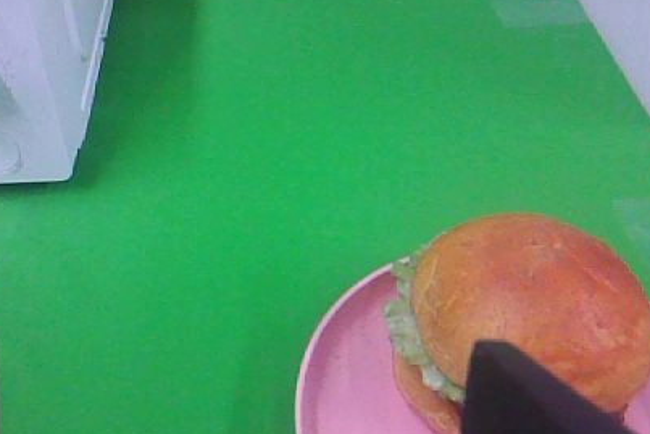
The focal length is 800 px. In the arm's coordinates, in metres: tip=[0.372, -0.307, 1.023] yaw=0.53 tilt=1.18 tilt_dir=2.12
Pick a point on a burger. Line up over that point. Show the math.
Burger: at (526, 313)
Going straight down, the gripper lands: below the picture
Error right in the picture ~ 0.116 m
Error up in the picture ~ 0.135 m
Picture right, in the arm's axes = (cos(yaw), sin(yaw)) = (cos(0.53), sin(0.53)) = (0.863, 0.506)
Picture up, in the arm's axes = (-sin(yaw), cos(yaw)) = (-0.506, 0.863)
Move = error right * picture right + error up * picture up = 0.116 * (0.863, 0.506) + 0.135 * (-0.506, 0.863) = (0.032, 0.175) m
Goal = tip + move = (0.372, -0.307) + (0.032, 0.175) = (0.404, -0.132) m
Length of the move = sqrt(0.032**2 + 0.175**2) = 0.178 m
Lined up before moving (within 0.02 m)? 0.178 >= 0.02, so no
